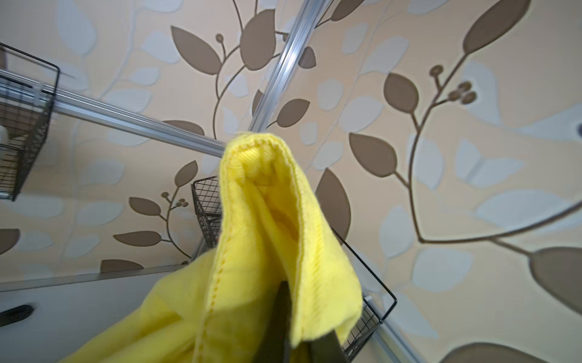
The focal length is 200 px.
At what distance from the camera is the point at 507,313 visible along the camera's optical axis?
218mm

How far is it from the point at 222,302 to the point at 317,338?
0.037 metres

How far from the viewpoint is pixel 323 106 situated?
45.4cm

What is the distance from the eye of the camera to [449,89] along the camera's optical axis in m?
0.288

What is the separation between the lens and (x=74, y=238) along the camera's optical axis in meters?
0.475

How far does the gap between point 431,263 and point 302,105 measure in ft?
1.295

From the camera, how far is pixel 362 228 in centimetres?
34.8

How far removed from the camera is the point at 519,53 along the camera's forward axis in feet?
0.799

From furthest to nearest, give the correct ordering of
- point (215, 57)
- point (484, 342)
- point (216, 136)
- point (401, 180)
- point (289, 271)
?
point (216, 136) → point (215, 57) → point (401, 180) → point (484, 342) → point (289, 271)

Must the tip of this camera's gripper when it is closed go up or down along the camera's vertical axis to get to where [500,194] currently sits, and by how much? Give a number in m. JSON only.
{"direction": "up", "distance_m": 0.031}

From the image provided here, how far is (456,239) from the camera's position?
258 mm

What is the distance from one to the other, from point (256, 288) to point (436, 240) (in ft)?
0.917

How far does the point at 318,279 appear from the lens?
0.227 feet

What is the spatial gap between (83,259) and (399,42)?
0.834m

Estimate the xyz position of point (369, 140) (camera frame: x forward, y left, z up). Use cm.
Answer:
(36.4, -12.7, 6.0)

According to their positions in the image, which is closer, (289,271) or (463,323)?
(289,271)

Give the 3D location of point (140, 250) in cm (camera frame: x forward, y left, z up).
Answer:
(58.3, 45.1, -19.7)

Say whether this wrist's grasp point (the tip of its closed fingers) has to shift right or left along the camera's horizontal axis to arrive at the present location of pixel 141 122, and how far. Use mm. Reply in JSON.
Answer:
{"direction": "left", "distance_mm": 329}

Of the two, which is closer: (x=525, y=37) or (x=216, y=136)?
(x=525, y=37)

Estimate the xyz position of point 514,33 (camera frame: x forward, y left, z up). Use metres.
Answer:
(0.250, -0.265, 0.165)

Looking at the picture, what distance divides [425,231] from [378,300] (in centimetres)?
12.2

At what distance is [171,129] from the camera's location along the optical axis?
47.3 cm

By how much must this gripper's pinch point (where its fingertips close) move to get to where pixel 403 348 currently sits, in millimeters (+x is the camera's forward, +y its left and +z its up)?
(183, -143, -169)

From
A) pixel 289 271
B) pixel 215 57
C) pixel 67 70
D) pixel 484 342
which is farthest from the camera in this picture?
pixel 215 57

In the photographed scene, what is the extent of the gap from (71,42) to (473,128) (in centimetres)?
62.5

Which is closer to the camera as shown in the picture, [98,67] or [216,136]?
[98,67]

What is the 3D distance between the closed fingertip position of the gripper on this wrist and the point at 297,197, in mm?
46
